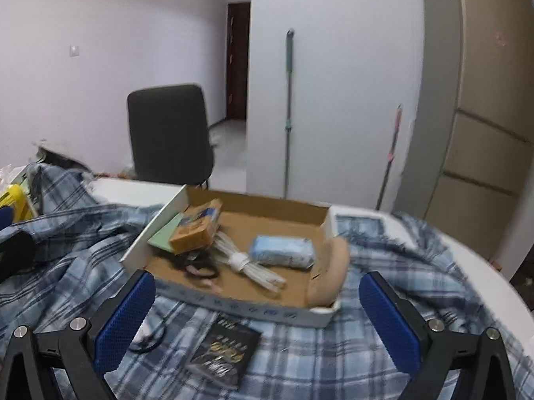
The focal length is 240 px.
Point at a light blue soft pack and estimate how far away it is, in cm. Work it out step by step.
Position in the image: (282, 252)
Edges: (281, 266), (284, 236)
Size in pixels = sqrt((284 - 281)**2 + (266 - 236)**2) = 30 px
Actual size ~ 3.9 cm
Distance = focal length * actual size / size in pixels = 240 * 3.9 / 30 = 31.2 cm
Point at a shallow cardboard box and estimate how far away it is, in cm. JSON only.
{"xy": [241, 304], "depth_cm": 22.6}
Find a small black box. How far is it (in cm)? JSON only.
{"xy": [225, 351], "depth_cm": 18.6}
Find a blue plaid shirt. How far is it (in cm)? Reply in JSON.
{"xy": [316, 373], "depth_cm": 18.6}
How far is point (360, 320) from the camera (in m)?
0.235
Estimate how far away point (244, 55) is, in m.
3.468
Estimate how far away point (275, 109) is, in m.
1.296
